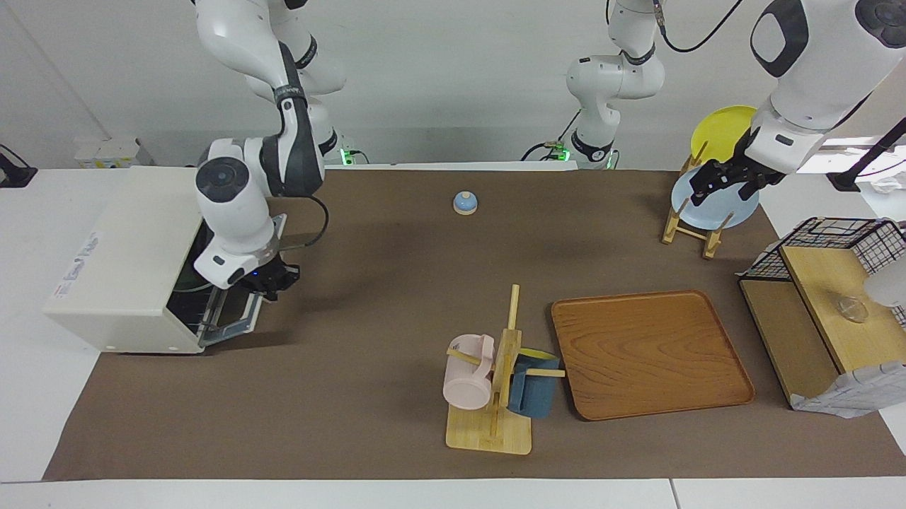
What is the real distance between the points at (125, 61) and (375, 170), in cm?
112.4
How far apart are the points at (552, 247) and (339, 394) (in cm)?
60.8
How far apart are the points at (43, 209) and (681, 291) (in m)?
1.609
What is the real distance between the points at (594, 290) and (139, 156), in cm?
194.7
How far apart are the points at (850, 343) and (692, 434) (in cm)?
31.9
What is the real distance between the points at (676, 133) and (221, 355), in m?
1.959
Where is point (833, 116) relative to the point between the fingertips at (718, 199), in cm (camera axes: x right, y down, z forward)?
0.8, -7.6, -22.7
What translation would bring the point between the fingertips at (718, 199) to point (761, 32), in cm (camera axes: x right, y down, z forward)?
-5.4, -20.4, -18.6
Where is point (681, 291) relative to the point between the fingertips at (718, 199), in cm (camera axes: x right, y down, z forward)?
5.9, 18.6, 23.6
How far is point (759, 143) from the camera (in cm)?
58.5
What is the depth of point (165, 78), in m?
1.633
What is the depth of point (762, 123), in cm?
59.4
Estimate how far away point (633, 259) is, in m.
1.071
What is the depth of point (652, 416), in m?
0.849
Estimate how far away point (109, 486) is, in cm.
76.4
